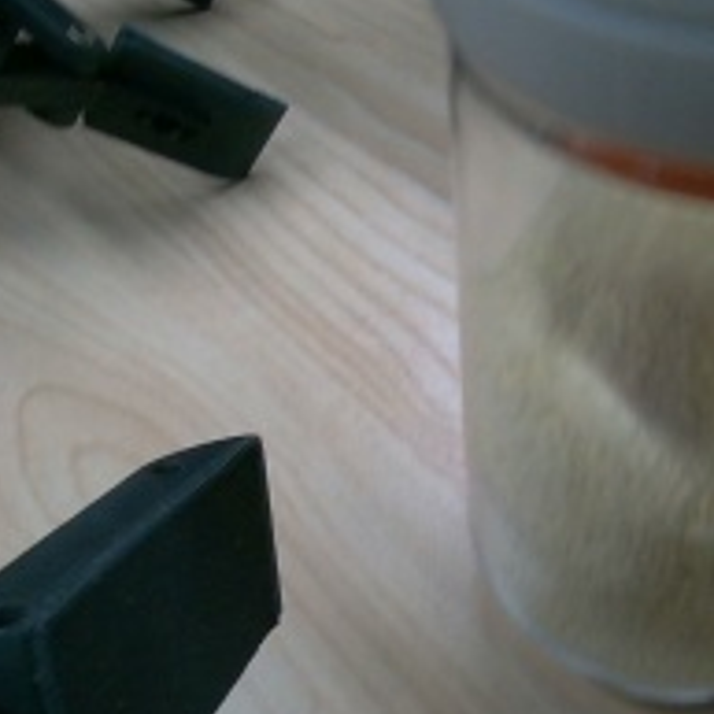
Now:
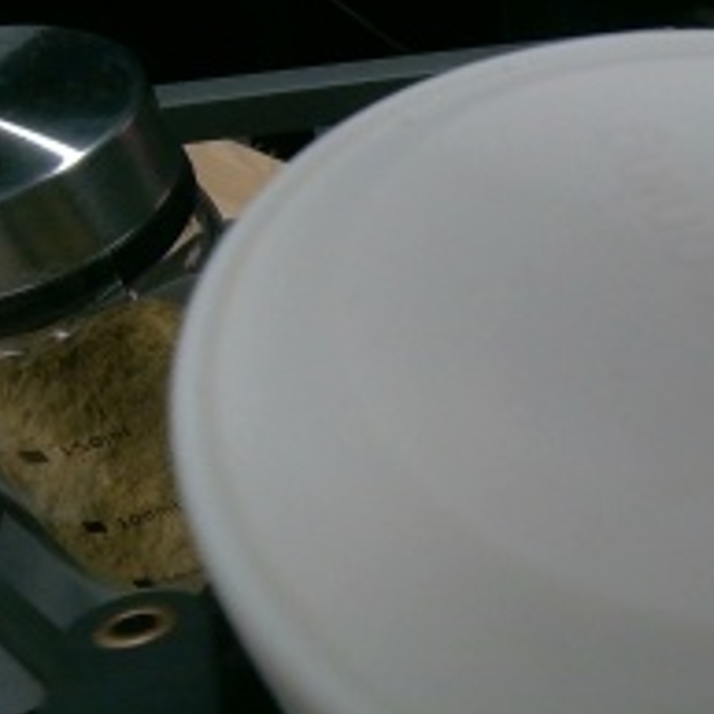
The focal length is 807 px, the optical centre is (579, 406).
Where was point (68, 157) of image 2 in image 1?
out of view
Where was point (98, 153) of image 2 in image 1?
out of view
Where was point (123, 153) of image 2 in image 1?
out of view
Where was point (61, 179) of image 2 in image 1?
out of view
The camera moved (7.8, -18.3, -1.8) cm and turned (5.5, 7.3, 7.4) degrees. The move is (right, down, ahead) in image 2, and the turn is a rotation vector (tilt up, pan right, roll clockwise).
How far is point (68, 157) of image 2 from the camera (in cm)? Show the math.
Match in image 1: out of view, so can't triangulate
Estimated depth ≈ 11.1 cm
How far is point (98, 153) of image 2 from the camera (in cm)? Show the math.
Match in image 1: out of view, so can't triangulate
Estimated depth ≈ 11.3 cm
